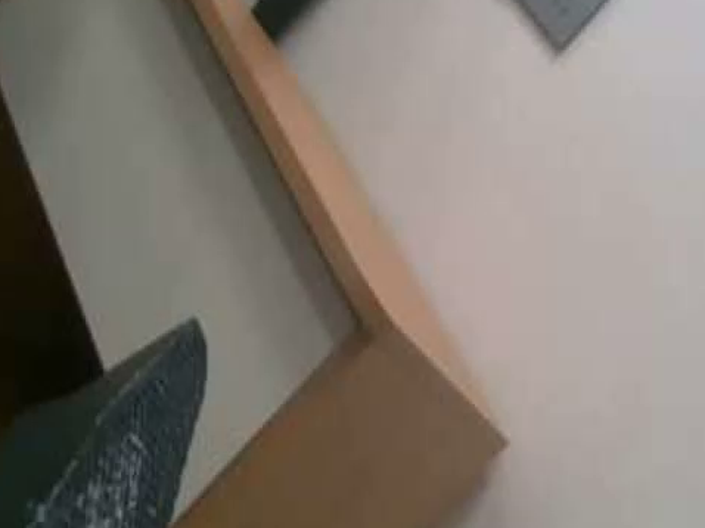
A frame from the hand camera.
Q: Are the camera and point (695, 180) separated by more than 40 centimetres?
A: yes
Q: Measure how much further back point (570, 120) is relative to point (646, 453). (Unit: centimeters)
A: 11.3 centimetres
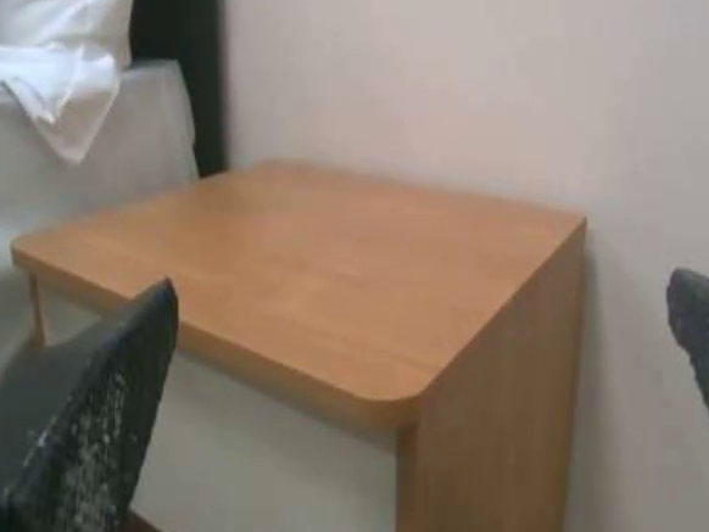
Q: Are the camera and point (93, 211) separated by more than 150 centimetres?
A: no
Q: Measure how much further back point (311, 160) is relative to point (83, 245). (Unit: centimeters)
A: 22.4 centimetres
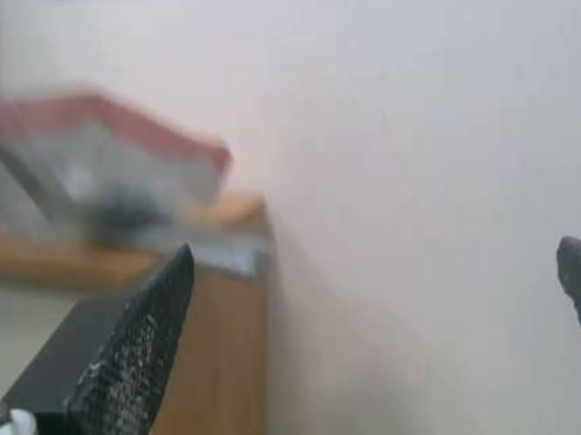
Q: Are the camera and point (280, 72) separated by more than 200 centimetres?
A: no
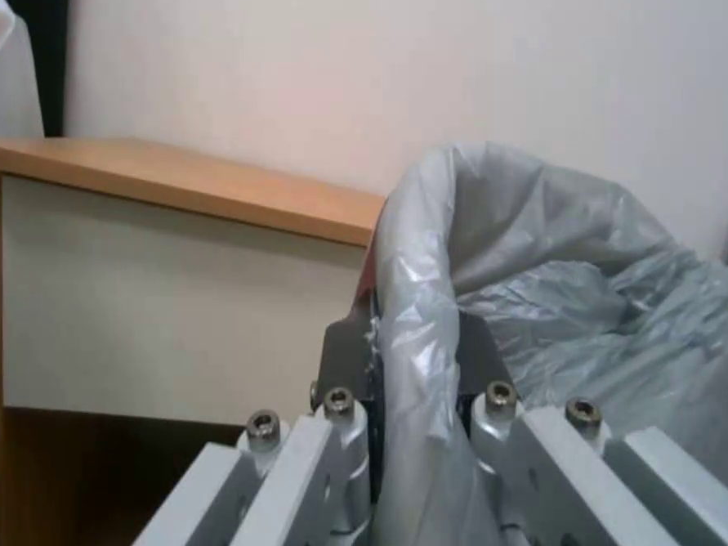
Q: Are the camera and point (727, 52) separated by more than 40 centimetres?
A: yes
